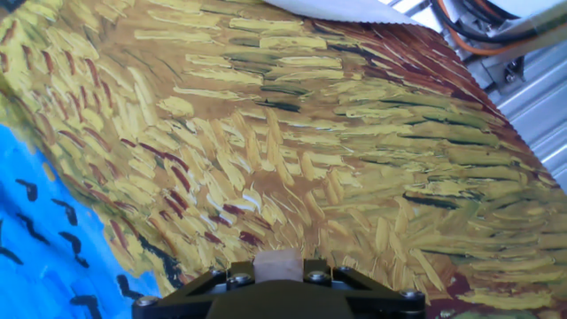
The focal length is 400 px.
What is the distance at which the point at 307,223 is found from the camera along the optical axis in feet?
1.475

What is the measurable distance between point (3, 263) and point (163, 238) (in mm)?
177

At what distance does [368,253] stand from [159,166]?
0.253m

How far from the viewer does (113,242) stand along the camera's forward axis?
0.443 meters

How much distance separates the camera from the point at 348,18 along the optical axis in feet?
1.428

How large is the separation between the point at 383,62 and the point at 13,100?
1.330ft

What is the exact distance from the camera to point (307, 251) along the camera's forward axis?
1.476 ft

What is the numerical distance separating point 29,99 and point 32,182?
0.089 m

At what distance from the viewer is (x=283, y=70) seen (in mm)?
445

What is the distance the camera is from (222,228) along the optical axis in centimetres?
44.7

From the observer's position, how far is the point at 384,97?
45.0 cm

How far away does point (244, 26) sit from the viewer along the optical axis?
1.450 feet

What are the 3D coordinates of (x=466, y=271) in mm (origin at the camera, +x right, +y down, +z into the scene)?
(204, 131, 455)

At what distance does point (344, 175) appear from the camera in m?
0.450

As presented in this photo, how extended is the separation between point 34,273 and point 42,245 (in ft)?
0.108

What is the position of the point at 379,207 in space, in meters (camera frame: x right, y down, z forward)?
(0.106, 0.059, 0.452)

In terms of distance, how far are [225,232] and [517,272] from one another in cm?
33.4

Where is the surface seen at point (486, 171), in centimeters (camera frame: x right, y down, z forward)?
(22.7, 1.8, 45.4)
